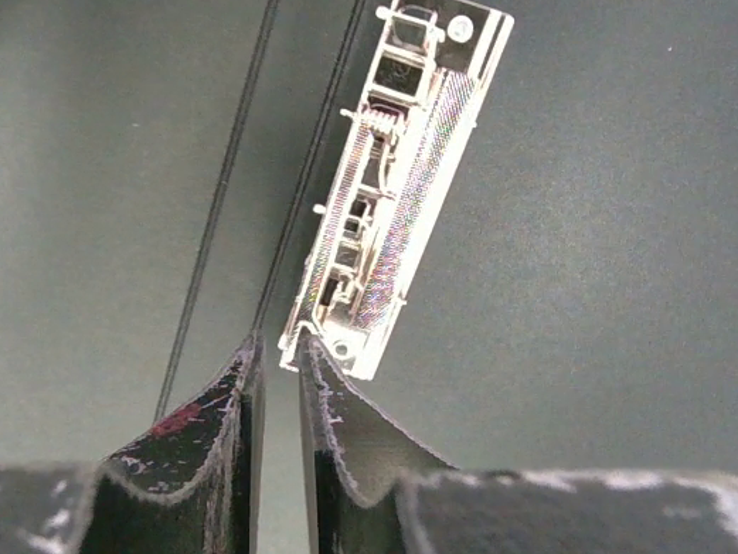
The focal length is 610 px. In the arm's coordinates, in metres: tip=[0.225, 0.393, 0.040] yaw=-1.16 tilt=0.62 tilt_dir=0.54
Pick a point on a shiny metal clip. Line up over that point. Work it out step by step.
Shiny metal clip: pixel (445, 36)
Going straight down, the gripper lands at: (290, 314)
Gap right in the picture ≈ 0.037 m
Gap up in the picture ≈ 0.073 m
Picture right, in the arm's axes = (cos(yaw), sin(yaw)) = (cos(-1.16), sin(-1.16)) = (0.399, -0.917)
Picture up, in the arm's axes = (-sin(yaw), cos(yaw)) = (0.917, 0.399)
Move = gap right · picture right + gap up · picture up = 0.037 · (0.399, -0.917) + 0.073 · (0.917, 0.399) = (0.082, -0.005) m
Goal = tip + move = (0.225, 0.393) + (0.082, -0.005) = (0.307, 0.388) m
Length of the move = √(0.082² + (-0.005)²) = 0.082 m
Lined up before moving (within 0.02 m)? 0.082 ≥ 0.02, so no
